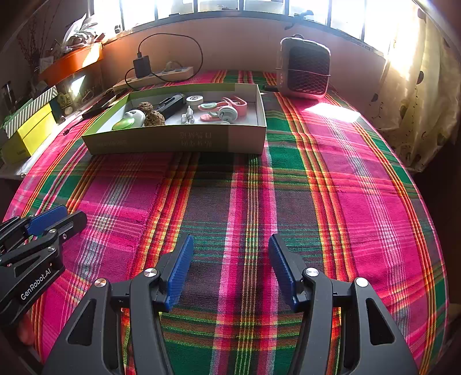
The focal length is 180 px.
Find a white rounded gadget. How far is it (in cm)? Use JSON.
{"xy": [228, 113], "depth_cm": 21.4}
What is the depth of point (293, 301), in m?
0.062
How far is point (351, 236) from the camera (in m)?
0.125
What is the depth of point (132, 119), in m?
0.190
